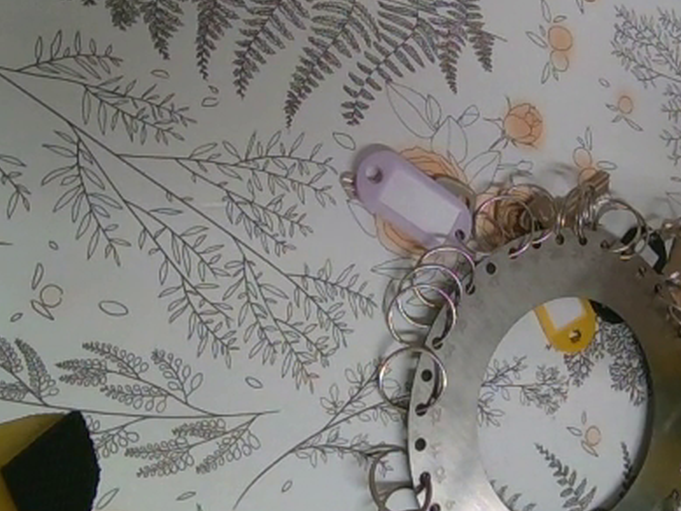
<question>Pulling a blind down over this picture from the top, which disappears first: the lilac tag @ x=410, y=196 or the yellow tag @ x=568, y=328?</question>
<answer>The lilac tag.</answer>
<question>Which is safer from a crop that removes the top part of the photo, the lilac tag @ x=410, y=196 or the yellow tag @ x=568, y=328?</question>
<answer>The yellow tag.</answer>
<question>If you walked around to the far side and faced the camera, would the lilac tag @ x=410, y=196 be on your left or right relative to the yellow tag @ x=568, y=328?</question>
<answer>Right.</answer>
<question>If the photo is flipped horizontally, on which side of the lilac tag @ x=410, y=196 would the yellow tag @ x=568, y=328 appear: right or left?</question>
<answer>Left.</answer>
